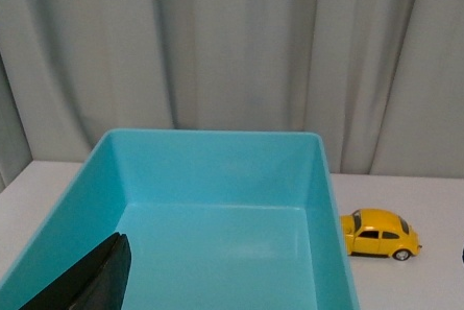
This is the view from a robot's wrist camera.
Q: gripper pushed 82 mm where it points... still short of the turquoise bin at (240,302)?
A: Yes.
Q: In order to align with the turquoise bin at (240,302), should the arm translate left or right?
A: Left.
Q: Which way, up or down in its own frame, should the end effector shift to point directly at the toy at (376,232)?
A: Down.
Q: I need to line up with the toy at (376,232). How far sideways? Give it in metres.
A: Right: 0.120 m.
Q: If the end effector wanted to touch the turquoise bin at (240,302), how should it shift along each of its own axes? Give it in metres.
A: Left: 0.020 m, down: 0.250 m and forward: 0.189 m.
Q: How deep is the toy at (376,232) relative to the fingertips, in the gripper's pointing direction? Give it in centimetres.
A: 25.4 cm.
